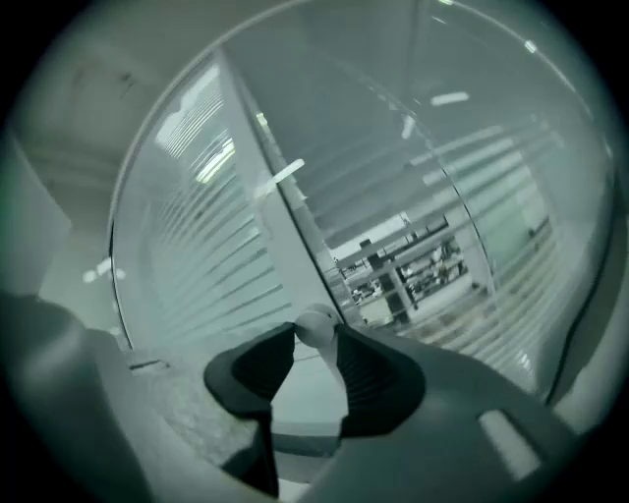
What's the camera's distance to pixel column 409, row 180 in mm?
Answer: It's about 106 millimeters away.
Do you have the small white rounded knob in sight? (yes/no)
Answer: yes
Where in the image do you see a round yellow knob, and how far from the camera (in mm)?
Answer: I don't see the round yellow knob anywhere in the frame.
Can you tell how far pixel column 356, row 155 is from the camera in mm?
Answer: Around 117 millimeters.
